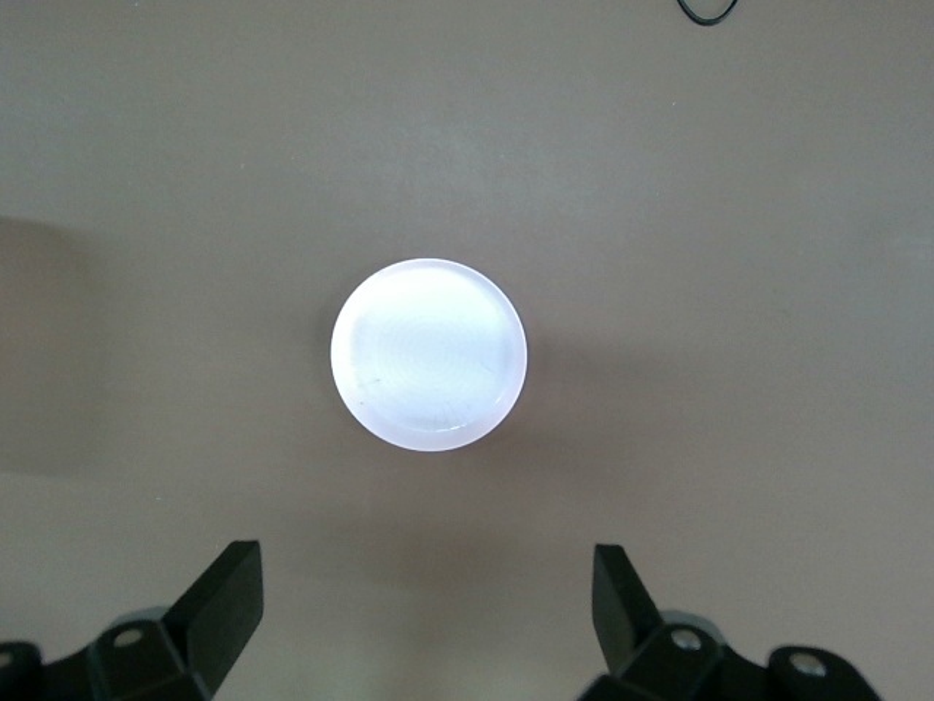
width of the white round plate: 18.5 centimeters
